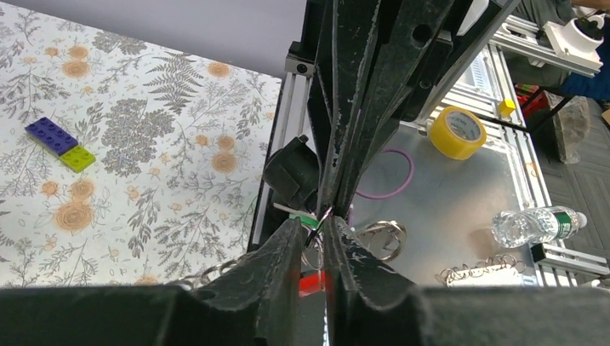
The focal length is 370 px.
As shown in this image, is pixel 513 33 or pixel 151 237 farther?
pixel 513 33

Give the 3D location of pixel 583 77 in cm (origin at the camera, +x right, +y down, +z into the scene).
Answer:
(92.0, -31.7, 117.1)

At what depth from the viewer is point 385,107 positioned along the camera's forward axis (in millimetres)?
143

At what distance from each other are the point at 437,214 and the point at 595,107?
2900 millimetres

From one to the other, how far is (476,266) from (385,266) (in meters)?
0.602

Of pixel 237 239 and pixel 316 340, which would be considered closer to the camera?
pixel 316 340

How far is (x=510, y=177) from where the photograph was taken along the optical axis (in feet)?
2.471

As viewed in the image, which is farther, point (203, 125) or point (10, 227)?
point (203, 125)

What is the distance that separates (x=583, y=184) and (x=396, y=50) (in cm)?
260.3

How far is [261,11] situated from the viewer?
653 millimetres

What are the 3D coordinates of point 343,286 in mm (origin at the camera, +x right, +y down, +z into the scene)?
(9, 25, 81)

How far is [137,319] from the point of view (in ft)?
0.105

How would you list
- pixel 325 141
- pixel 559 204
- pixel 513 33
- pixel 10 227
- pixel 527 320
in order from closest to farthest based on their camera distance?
pixel 527 320, pixel 325 141, pixel 10 227, pixel 513 33, pixel 559 204

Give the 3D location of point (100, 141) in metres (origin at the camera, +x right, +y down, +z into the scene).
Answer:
(-0.310, -0.047, 0.562)

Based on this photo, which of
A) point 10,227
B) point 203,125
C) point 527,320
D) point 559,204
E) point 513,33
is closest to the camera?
point 527,320

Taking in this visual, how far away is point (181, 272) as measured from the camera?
488 millimetres

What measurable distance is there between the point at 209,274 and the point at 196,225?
7.6 centimetres

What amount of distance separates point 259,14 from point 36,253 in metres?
0.500

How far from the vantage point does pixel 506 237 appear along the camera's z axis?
0.624 meters

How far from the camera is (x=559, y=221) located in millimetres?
637

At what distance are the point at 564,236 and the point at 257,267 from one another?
747mm

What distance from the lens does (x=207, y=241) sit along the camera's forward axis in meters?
0.520

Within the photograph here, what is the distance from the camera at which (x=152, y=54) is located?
68.7cm
